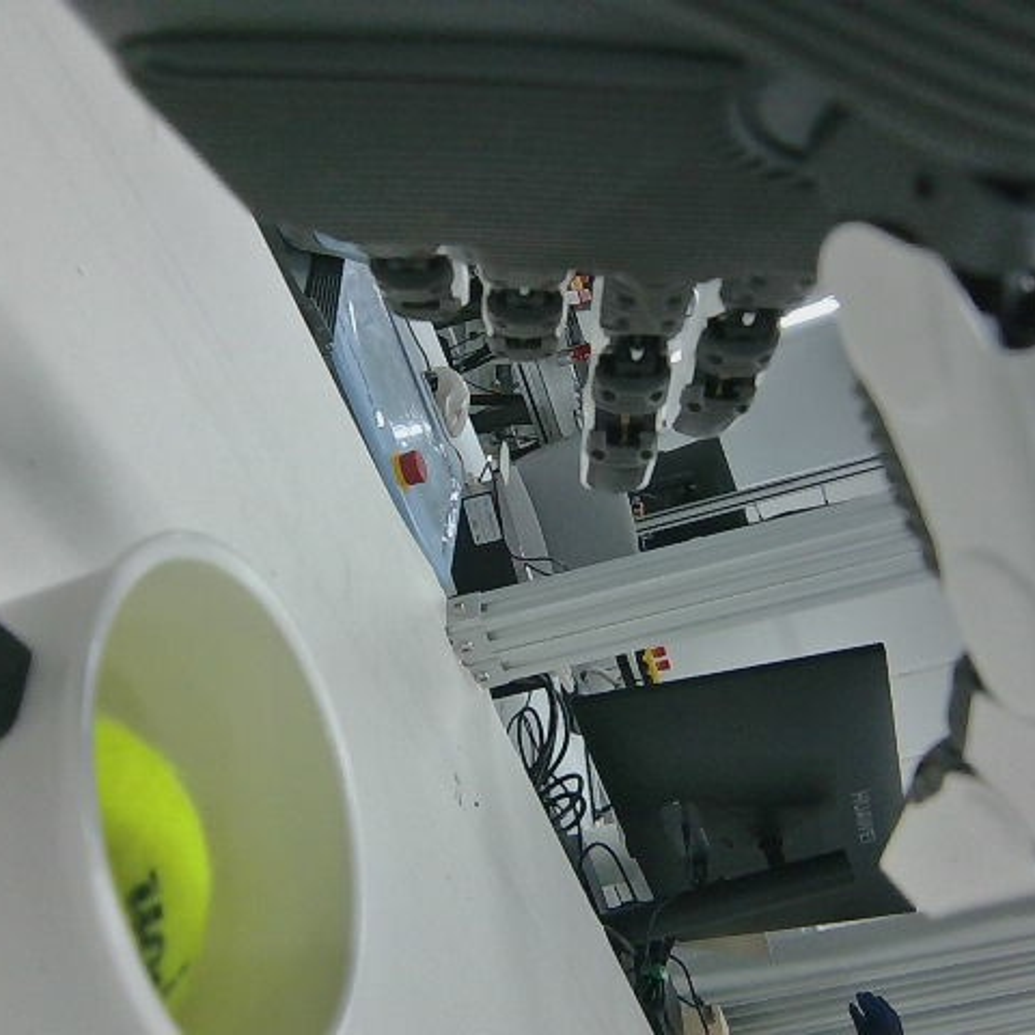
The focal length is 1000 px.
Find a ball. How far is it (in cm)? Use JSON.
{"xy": [149, 865], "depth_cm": 20.3}
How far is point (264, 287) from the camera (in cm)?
50.2
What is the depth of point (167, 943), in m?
0.202
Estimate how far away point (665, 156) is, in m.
0.082
